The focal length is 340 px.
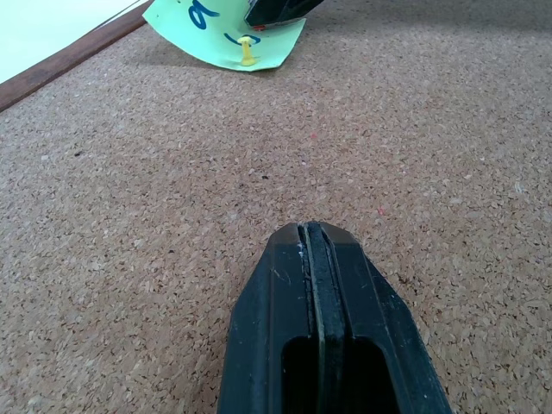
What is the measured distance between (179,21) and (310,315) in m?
0.176

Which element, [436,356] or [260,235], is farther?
[260,235]

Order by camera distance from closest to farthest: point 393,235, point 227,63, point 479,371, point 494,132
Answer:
point 479,371 < point 393,235 < point 494,132 < point 227,63

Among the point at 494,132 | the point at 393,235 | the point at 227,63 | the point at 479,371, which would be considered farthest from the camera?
the point at 227,63

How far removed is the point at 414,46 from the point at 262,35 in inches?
3.34

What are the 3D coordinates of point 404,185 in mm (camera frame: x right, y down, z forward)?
(46, -8, 122)

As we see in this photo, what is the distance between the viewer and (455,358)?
85 millimetres

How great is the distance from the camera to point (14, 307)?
0.323 feet

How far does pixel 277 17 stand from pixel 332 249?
161mm

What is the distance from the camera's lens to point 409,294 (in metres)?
0.096

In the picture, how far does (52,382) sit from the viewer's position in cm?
8.6

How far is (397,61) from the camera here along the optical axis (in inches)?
6.87

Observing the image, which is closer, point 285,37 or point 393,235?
point 393,235

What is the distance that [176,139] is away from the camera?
0.467 ft

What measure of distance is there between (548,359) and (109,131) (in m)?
0.170

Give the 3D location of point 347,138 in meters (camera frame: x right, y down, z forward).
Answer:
(0.029, -0.029, 0.139)

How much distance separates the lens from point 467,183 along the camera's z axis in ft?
0.399

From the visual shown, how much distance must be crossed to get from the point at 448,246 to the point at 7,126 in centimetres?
18.8

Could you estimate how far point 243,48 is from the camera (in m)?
0.177

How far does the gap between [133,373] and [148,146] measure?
0.290 feet

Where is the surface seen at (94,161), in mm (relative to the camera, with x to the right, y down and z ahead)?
(-73, -19, 136)

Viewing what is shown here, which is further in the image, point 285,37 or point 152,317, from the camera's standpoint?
point 285,37

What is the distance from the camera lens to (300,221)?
114 mm
